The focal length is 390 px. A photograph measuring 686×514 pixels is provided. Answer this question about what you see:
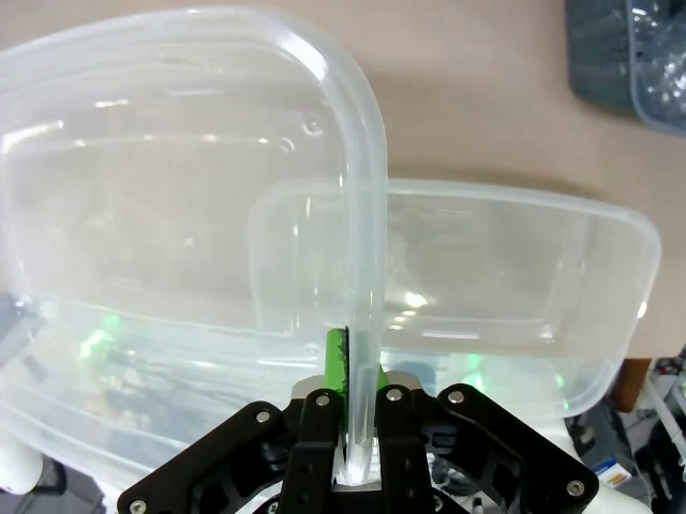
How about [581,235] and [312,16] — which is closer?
[312,16]

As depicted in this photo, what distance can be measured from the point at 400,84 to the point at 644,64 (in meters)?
0.20

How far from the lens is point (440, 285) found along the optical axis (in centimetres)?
38.4

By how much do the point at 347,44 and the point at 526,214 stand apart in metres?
0.23

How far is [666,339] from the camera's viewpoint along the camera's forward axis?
0.38m

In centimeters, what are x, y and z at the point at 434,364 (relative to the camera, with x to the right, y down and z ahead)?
(10.4, 11.3, 42.7)

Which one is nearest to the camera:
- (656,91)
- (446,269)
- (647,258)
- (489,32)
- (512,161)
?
(656,91)

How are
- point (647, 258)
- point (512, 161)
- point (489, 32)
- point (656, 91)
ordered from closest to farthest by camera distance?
1. point (656, 91)
2. point (647, 258)
3. point (489, 32)
4. point (512, 161)

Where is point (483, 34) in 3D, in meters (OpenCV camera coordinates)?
(0.120, -0.198, 0.277)

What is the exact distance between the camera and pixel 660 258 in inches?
13.22

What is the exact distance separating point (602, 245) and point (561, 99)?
157 mm

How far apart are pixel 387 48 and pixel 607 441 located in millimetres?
1592

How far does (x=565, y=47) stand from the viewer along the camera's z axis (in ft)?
0.88

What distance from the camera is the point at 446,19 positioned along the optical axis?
27.6 cm

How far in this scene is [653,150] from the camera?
0.29 metres

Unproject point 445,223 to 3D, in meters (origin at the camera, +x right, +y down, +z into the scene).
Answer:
(0.095, -0.040, 0.355)

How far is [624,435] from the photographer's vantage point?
1.27 meters

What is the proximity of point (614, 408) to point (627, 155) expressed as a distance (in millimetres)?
1675

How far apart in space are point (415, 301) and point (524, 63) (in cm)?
25.5

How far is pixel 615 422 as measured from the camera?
1.31 m

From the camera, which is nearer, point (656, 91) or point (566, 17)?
point (656, 91)

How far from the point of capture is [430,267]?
0.38 metres

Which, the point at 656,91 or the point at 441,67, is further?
the point at 441,67
